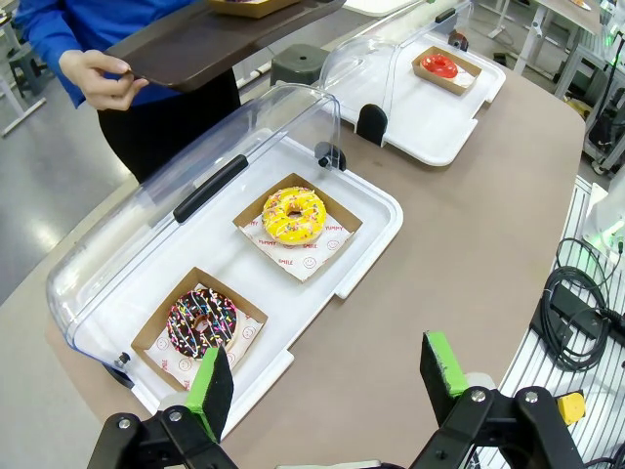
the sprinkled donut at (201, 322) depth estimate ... 42 centimeters.
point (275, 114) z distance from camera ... 40 centimeters.
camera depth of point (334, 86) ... 60 centimeters.
